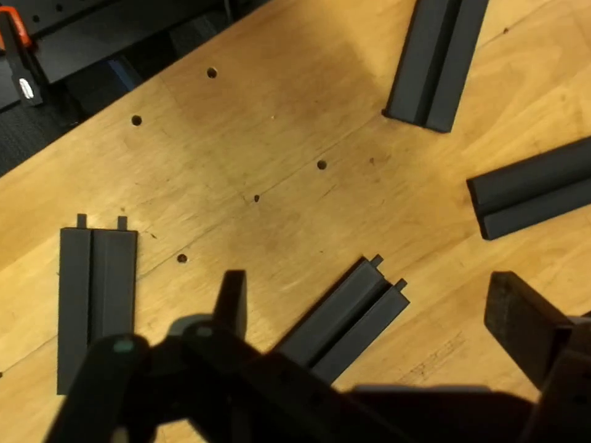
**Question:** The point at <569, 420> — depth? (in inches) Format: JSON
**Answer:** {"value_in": 3.0}

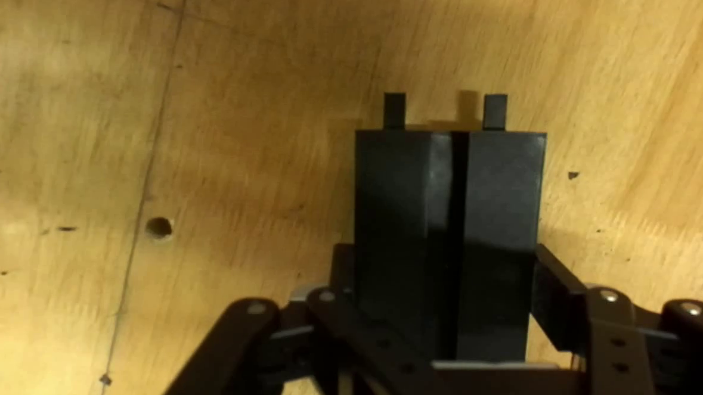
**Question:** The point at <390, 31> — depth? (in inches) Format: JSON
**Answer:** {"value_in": 6.4}

